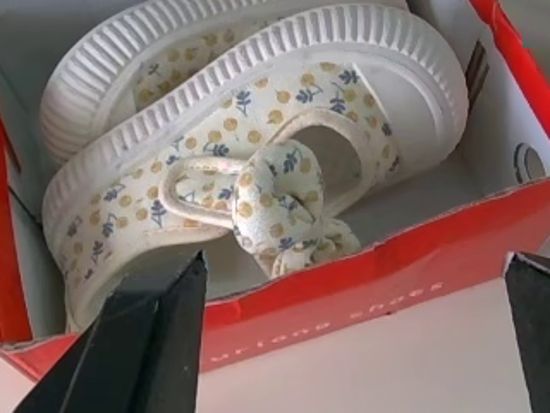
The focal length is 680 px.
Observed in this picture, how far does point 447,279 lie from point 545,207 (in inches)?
1.53

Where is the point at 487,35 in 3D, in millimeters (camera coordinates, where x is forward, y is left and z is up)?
(227, -72, 58)

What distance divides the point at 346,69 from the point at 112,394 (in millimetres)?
160

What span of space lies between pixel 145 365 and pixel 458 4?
0.211m

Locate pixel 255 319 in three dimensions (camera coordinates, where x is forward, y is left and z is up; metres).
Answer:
(0.189, 0.006, -0.032)

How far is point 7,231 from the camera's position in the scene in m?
0.202

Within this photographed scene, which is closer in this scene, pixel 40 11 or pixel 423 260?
pixel 423 260

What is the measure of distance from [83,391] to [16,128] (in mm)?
199

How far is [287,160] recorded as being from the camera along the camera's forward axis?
189 millimetres

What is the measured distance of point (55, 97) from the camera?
23.0cm

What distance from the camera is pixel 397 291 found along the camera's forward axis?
0.206 metres

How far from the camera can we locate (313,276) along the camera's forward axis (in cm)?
17.6

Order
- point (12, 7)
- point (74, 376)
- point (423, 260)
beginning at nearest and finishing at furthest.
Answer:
point (74, 376) < point (423, 260) < point (12, 7)

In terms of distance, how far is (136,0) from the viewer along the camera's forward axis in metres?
0.254

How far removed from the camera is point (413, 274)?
0.643 feet

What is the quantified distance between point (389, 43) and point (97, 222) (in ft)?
0.342

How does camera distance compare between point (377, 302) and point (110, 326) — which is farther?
point (377, 302)

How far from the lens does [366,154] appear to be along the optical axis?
0.687ft

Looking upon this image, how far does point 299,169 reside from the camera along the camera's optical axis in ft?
0.621

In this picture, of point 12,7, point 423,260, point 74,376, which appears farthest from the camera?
point 12,7

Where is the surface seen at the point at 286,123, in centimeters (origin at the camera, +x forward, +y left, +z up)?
(20.4, -0.3, 2.5)

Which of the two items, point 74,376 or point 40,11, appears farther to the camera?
point 40,11

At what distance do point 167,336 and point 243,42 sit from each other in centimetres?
15.9
